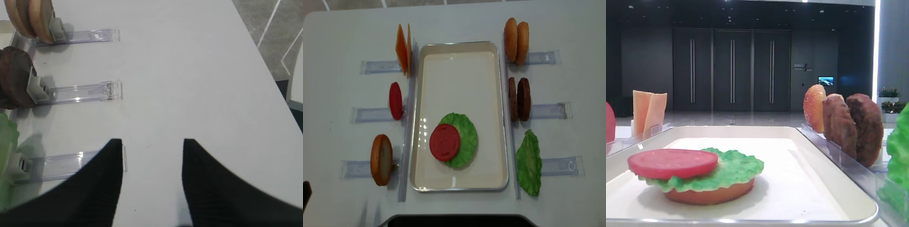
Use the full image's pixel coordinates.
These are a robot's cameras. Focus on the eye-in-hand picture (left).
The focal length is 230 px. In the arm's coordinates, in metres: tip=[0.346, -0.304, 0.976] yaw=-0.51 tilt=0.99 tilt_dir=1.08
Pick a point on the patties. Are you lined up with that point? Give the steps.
Patties: at (14, 78)
Where the gripper would land if it went straight down: (154, 219)
Error right in the image ≈ -0.190 m
Error up in the image ≈ 0.163 m
Image right, in the arm's axes = (cos(yaw), sin(yaw)) = (cos(-0.51), sin(-0.51)) = (0.873, -0.488)
Image up, in the arm's axes = (-sin(yaw), cos(yaw)) = (0.488, 0.873)
Move = error right × image right + error up × image up = -0.190 × (0.873, -0.488) + 0.163 × (0.488, 0.873) = (-0.086, 0.235) m
Goal = tip + move = (0.346, -0.304) + (-0.086, 0.235) = (0.260, -0.069) m
Length of the move = √((-0.086)² + 0.235²) = 0.250 m
Lined up (within 0.02 m)? 0.250 ≥ 0.02, so no
